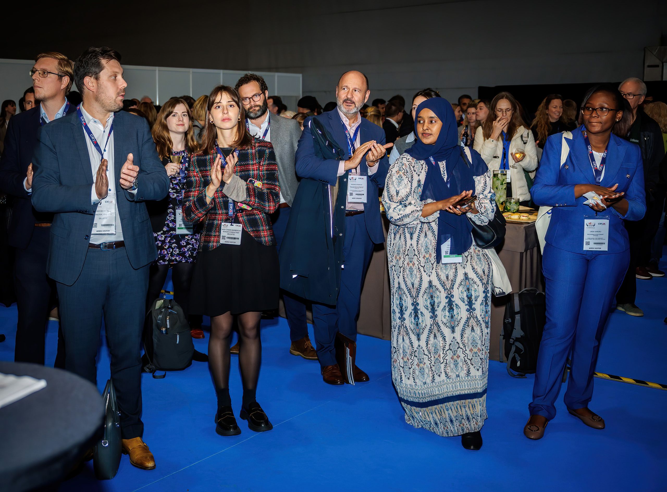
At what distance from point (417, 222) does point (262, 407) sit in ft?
4.50

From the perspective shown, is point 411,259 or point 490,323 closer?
point 411,259

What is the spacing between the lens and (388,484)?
2.43 m

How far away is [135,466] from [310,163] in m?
1.79

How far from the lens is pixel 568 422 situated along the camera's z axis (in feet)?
9.78

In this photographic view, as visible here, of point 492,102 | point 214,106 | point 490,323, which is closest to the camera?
point 214,106

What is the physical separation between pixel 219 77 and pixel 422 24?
4.38m

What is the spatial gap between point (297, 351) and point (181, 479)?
5.21 ft

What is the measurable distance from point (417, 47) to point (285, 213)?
904cm

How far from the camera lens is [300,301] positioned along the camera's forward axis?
3949mm

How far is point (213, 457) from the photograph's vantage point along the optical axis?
263cm

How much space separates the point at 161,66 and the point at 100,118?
47.6 ft

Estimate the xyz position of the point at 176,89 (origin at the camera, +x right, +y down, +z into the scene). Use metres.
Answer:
(-3.08, -3.09, 11.08)

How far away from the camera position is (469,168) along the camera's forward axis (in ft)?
9.14

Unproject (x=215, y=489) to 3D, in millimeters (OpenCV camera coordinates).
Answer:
(-501, 1031, 2385)

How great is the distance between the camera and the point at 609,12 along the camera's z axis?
942 cm

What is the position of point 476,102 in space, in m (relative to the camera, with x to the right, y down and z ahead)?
(1.77, -1.78, 6.98)

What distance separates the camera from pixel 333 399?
3273 millimetres

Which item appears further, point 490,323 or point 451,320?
point 490,323

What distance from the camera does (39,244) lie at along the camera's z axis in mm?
2855

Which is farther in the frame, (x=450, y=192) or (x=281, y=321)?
(x=281, y=321)

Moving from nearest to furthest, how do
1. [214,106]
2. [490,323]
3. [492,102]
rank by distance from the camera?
[214,106] → [490,323] → [492,102]

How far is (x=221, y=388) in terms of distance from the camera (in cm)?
285
